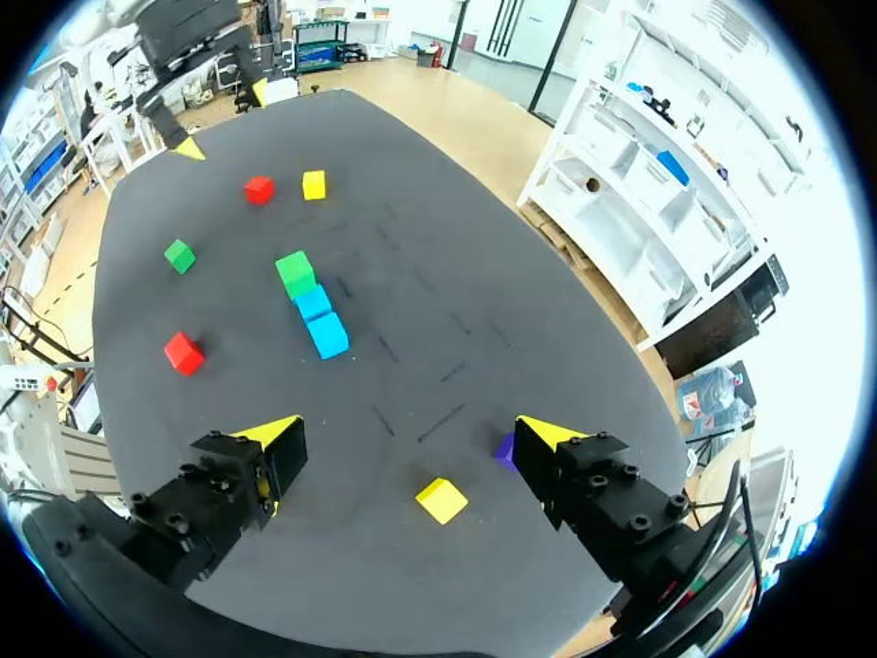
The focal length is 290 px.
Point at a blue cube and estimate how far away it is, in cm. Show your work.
Position in the image: (326, 329)
Edge pixels: (320, 317), (337, 354)
Span in the image = sqrt((337 - 320)^2 + (354 - 317)^2) = 41 px
True span: about 3.9 cm
Depth = focal length * true span / span in the image = 290 * 3.9 / 41 = 27.6 cm
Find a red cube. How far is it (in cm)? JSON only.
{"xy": [184, 355], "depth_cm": 21.7}
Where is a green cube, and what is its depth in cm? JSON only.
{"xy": [293, 267], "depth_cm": 24.9}
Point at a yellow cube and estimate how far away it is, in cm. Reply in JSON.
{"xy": [440, 499], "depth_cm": 20.4}
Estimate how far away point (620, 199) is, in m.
1.359
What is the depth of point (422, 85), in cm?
241.7
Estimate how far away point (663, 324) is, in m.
1.151
